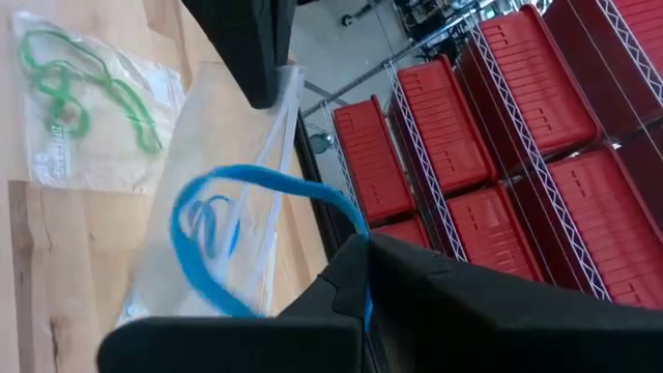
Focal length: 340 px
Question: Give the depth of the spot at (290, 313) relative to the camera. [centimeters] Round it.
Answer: Somewhere near 6 centimeters.

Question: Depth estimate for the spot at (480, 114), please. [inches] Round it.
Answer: The camera is 50 inches from the spot at (480, 114).

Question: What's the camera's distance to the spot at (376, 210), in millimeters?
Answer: 1410 millimeters, roughly.

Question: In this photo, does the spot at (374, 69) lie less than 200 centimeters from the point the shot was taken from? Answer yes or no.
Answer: yes

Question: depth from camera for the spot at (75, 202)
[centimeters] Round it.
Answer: That's 26 centimeters.

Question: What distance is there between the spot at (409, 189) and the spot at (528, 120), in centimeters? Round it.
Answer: Around 50 centimeters.

